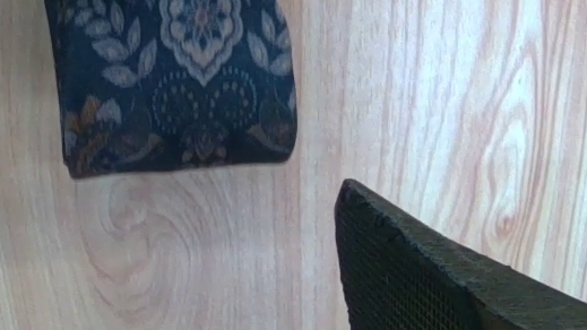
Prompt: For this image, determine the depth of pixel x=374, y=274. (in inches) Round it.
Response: 5 inches

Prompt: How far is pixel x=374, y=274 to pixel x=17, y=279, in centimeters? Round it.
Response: 10 centimeters

